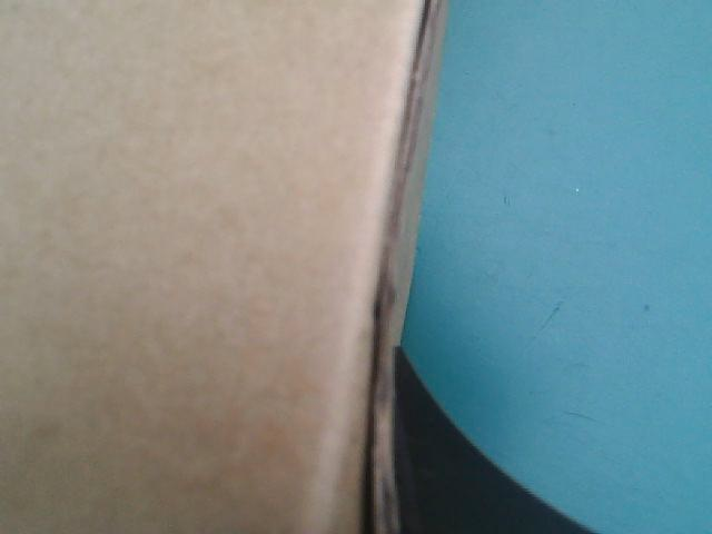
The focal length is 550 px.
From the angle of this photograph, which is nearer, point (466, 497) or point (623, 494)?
point (466, 497)

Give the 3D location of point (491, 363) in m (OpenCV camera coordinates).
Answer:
(0.060, 0.054, 0.244)

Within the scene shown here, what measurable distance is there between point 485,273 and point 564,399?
6.3cm

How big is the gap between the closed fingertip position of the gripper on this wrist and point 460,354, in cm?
13.4

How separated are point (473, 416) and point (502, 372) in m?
0.023

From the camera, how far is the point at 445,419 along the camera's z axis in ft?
0.285

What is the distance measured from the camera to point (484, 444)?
0.240 m

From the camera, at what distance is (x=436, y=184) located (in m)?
0.259

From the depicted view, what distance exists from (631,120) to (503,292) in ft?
0.318

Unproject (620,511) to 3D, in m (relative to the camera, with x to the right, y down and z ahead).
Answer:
(0.109, 0.111, 0.229)

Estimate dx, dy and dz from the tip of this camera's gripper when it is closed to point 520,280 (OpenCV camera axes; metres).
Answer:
(0.073, -0.014, 0.125)

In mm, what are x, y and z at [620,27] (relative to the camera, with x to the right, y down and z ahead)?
(123, -100, 258)

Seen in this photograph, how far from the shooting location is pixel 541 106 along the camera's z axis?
258 millimetres

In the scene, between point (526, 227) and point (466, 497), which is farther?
point (526, 227)

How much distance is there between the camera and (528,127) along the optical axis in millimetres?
257

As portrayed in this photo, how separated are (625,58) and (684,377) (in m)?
0.144

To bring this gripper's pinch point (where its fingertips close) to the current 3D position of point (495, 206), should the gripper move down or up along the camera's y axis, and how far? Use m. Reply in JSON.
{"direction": "up", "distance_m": 0.048}

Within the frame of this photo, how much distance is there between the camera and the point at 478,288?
9.82 inches

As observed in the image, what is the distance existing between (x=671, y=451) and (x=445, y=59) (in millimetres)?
199

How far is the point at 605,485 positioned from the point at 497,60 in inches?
7.66

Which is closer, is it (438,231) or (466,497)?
(466,497)

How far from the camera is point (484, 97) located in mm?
262

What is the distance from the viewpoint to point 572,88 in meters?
0.257

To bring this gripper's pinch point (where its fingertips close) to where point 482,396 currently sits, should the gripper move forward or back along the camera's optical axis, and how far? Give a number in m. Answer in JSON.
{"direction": "forward", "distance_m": 0.120}

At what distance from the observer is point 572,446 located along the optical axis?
0.770 feet
